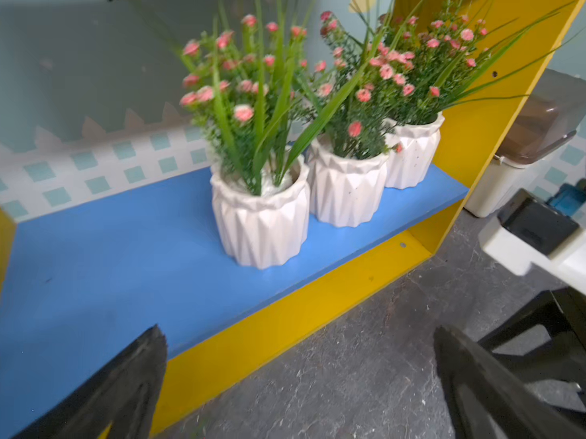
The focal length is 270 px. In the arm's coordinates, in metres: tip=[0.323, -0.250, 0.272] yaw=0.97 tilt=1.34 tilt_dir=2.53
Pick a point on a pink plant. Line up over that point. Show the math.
Pink plant: pixel (242, 111)
Where the gripper would land: (290, 426)
Gap right in the picture ≈ -0.034 m
Gap up in the picture ≈ 0.110 m
Picture right, in the arm's axes = (cos(yaw), sin(yaw)) = (cos(0.97), sin(0.97)) = (0.565, 0.825)
Picture up, in the arm's axes = (-sin(yaw), cos(yaw)) = (-0.825, 0.565)
Move = gap right × picture right + gap up × picture up = -0.034 × (0.565, 0.825) + 0.110 × (-0.825, 0.565) = (-0.110, 0.034) m
Target = tip + move = (0.323, -0.250) + (-0.110, 0.034) = (0.213, -0.216) m
Length of the move = √((-0.110)² + 0.034²) = 0.115 m
Lined up before the move (within 0.02 m)? 0.115 ≥ 0.02, so no
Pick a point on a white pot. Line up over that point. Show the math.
White pot: pixel (261, 224)
Where the gripper would land: (290, 426)
Gap right in the picture ≈ -0.028 m
Gap up in the picture ≈ 0.109 m
Picture right, in the arm's axes = (cos(yaw), sin(yaw)) = (cos(0.97), sin(0.97)) = (0.565, 0.825)
Picture up, in the arm's axes = (-sin(yaw), cos(yaw)) = (-0.825, 0.565)
Move = gap right × picture right + gap up × picture up = -0.028 × (0.565, 0.825) + 0.109 × (-0.825, 0.565) = (-0.106, 0.038) m
Target = tip + move = (0.323, -0.250) + (-0.106, 0.038) = (0.217, -0.212) m
Length of the move = √((-0.106)² + 0.038²) = 0.113 m
Lined up before the move (within 0.02 m)? 0.113 ≥ 0.02, so no
